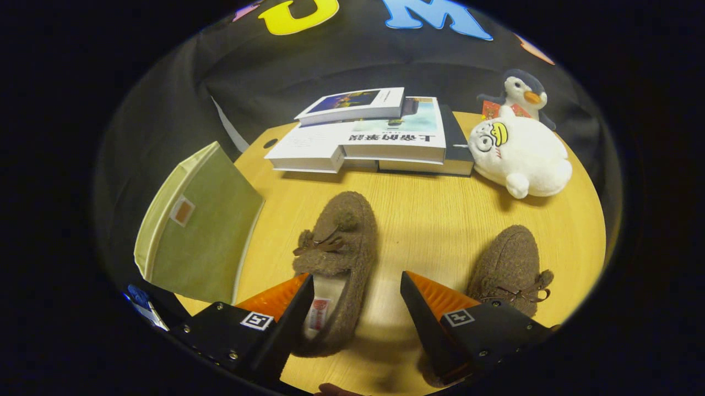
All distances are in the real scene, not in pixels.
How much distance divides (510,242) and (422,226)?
0.124 metres

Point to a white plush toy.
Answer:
[520, 154]

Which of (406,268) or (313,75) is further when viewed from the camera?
(313,75)

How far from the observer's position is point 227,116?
673 millimetres

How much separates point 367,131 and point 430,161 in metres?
0.121

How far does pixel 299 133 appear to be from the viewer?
353mm

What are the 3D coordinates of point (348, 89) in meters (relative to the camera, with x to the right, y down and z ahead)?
(-0.032, -0.435, 0.479)

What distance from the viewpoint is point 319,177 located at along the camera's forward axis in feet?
1.157

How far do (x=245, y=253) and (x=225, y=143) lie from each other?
2.944 feet

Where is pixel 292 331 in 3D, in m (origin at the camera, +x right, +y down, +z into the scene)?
(-0.038, 0.083, 0.073)

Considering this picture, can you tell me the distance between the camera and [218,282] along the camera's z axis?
0.638ft

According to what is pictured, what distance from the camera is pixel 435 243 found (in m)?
0.214

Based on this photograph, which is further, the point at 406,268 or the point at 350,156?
the point at 350,156

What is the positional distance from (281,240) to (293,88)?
2.042 ft

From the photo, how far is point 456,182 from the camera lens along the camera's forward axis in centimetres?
26.7

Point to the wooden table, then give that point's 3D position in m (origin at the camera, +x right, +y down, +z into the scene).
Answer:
(430,220), at (0.100, 0.024, 0.238)

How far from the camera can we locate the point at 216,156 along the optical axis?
0.217 meters

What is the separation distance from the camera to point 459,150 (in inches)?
9.84

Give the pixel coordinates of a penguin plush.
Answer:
[522,93]

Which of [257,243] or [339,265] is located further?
[257,243]

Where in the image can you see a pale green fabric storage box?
[201, 238]
